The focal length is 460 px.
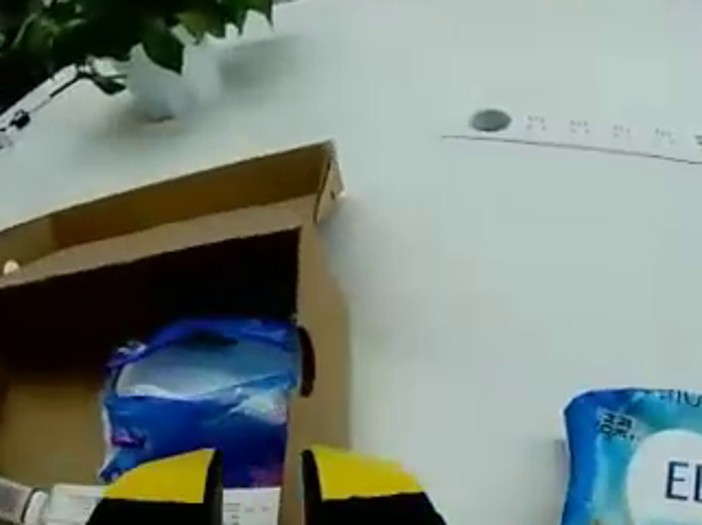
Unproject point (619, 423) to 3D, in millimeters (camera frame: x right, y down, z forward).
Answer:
(117, 67, 163)

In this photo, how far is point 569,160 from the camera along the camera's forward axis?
0.34 meters

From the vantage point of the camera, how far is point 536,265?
282 mm

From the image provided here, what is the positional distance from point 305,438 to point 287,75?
55.9cm

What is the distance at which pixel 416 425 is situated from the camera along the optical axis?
0.23 m

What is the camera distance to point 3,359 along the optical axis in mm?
294

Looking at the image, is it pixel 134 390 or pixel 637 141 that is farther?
pixel 637 141

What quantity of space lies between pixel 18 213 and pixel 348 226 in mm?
530

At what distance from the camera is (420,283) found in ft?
0.97

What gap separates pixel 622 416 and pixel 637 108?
33.8 centimetres

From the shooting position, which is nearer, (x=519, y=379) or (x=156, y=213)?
(x=519, y=379)

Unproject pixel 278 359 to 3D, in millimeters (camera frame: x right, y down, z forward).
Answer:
(-33, 46, 211)

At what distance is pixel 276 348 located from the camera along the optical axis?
21.6cm

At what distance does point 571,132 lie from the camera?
0.37 m

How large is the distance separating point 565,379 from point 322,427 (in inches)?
5.34

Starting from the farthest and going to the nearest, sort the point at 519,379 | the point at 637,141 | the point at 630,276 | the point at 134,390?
the point at 637,141, the point at 630,276, the point at 519,379, the point at 134,390

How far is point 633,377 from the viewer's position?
0.696ft

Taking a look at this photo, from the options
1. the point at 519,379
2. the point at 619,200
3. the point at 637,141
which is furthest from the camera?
the point at 637,141

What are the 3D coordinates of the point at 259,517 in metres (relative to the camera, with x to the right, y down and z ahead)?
(-0.029, 0.093, 0.147)

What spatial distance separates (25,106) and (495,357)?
1.57 meters

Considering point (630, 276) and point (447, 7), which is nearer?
point (630, 276)

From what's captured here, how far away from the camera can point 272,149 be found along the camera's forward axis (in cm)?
46.4

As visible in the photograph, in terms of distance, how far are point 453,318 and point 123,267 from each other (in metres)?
0.20
